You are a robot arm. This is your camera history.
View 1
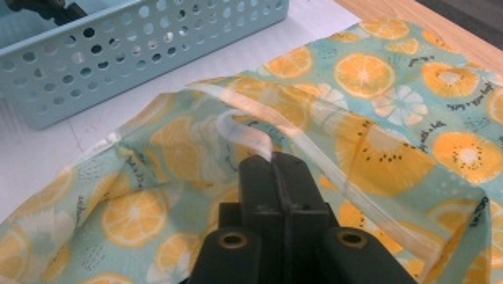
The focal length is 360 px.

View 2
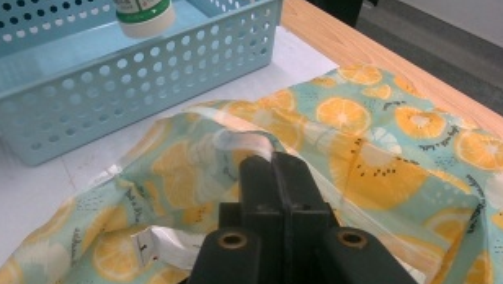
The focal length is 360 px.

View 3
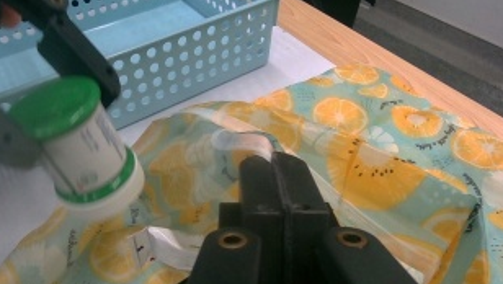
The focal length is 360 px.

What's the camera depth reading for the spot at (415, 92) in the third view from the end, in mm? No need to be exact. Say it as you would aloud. two hundred ninety-nine millimetres
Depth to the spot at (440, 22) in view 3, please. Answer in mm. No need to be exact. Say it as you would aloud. one thousand six hundred thirty-six millimetres
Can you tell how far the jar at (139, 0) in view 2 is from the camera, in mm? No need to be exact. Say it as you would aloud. two hundred sixteen millimetres
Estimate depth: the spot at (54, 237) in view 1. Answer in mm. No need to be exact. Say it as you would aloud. two hundred four millimetres
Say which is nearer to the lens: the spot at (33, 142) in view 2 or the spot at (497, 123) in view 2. the spot at (33, 142) in view 2
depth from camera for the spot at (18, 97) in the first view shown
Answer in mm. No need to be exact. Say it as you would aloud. two hundred fifty-nine millimetres
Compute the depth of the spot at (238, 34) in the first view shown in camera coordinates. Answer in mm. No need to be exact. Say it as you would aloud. three hundred fifty-one millimetres
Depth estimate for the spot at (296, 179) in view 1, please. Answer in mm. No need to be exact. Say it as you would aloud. one hundred millimetres
